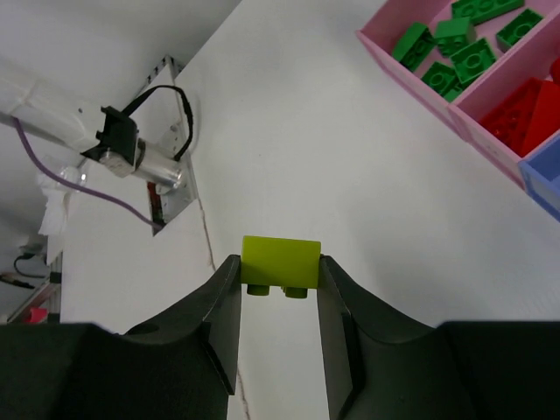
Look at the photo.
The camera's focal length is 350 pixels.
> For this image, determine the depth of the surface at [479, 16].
34.7 centimeters
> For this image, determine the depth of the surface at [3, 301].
141.0 centimeters
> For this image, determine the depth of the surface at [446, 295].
31.2 centimeters
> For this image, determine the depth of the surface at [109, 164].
53.5 centimeters
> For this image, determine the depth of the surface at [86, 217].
85.6 centimeters
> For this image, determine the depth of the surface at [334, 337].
9.8 centimeters
